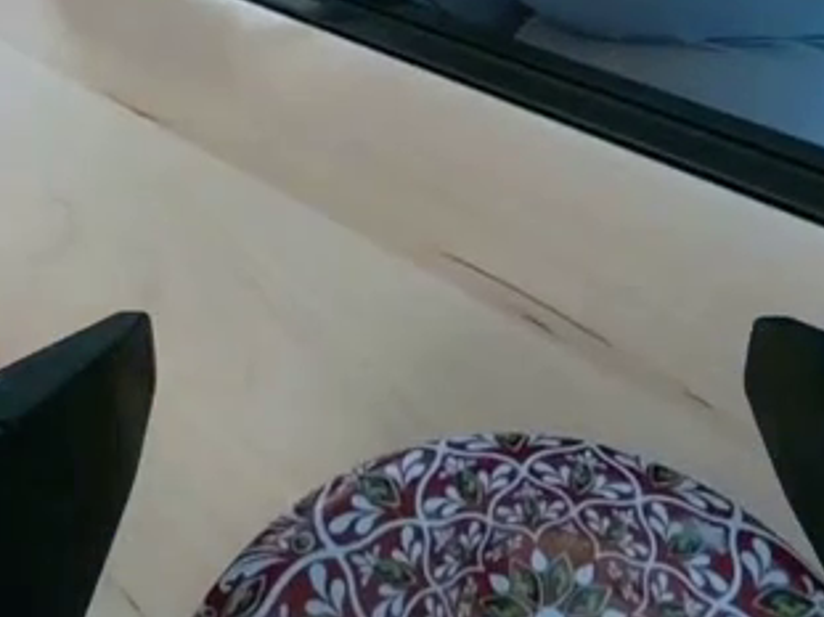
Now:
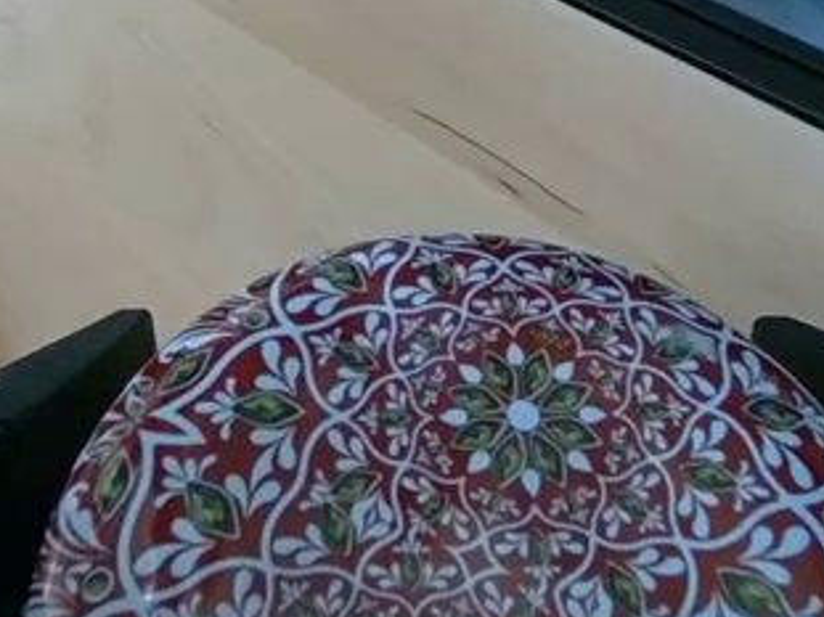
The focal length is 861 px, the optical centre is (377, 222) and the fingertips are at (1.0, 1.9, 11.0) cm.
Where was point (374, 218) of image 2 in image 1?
[412, 367]
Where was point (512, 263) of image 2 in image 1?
[531, 465]
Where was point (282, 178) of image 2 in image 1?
[323, 334]
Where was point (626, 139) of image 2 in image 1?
[643, 259]
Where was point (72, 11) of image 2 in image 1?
[119, 186]
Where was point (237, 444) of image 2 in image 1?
out of view
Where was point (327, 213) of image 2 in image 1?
[367, 365]
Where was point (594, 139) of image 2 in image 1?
[613, 262]
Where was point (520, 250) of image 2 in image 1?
[538, 449]
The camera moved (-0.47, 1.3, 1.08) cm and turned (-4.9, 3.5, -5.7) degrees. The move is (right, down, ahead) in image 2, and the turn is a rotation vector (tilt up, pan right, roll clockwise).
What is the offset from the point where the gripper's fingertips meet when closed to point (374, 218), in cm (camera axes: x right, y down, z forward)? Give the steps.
Match in image 1: (412, 367)
Lens distortion: small
Without the rotation = (412, 367) rotated by (4.9, -3.5, 5.7) degrees = (349, 292)
Disparity in y = 292 - 218 = 74 px
Pixels from centre = 292 - 222 = 70 px
Depth = (focal length * move down - pixels from centre * move ahead) / disparity = (861 * 1.3 - 70 * 1.08) / 74 = (1119.3 - 75.6) / 74 = 1043.7 / 74 = 14.1 cm
Right of the camera = (x - centre x) * depth / focal length = (374 - 377) * 14.1 / 861 = 0.0 cm
Down from the camera = (y - centre y) * depth / focal length = (218 - 222) * 14.1 / 861 = -0.1 cm
From the fingertips = (right, down, depth) - fingertips = (0.0, -0.1, 14.1) - (1.0, 1.9, 11.0) = (-1.0, -2.0, 3.1) cm
Is that point where the fingertips would close? no
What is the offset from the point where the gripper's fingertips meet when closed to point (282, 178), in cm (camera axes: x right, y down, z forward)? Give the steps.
Match in image 1: (323, 334)
Lens distortion: small
Without the rotation = (323, 334) rotated by (4.9, -3.5, 5.7) degrees = (263, 252)
Disparity in y = 252 - 178 = 74 px
Pixels from centre = 252 - 222 = 30 px
Depth = (focal length * move down - pixels from centre * move ahead) / disparity = (861 * 1.3 - 30 * 1.08) / 74 = (1119.3 - 32.4) / 74 = 1086.9 / 74 = 14.7 cm
Right of the camera = (x - centre x) * depth / focal length = (282 - 377) * 14.7 / 861 = -1.6 cm
Down from the camera = (y - centre y) * depth / focal length = (178 - 222) * 14.7 / 861 = -0.8 cm
From the fingertips = (right, down, depth) - fingertips = (-1.6, -0.8, 14.7) - (1.0, 1.9, 11.0) = (-2.6, -2.7, 3.7) cm
Is that point where the fingertips would close? no
